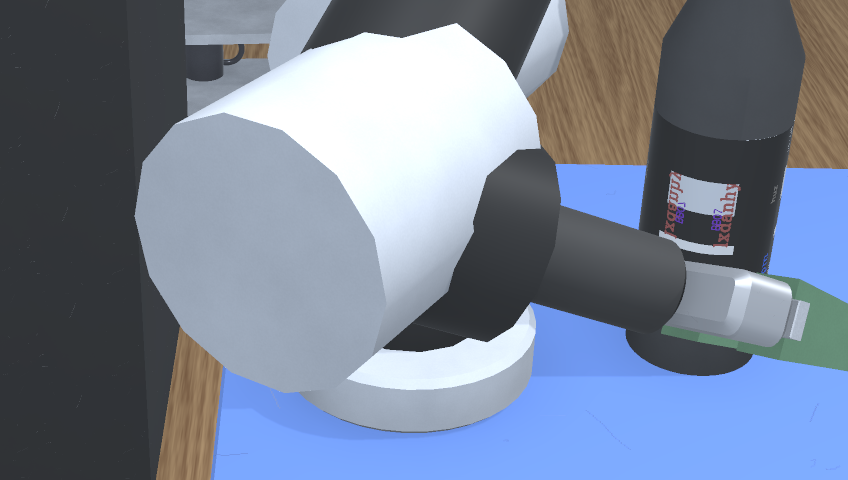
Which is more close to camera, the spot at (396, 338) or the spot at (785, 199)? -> spot at (396, 338)
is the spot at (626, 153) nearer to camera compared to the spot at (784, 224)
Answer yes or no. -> no
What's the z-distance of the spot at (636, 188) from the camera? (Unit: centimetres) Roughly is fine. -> 111
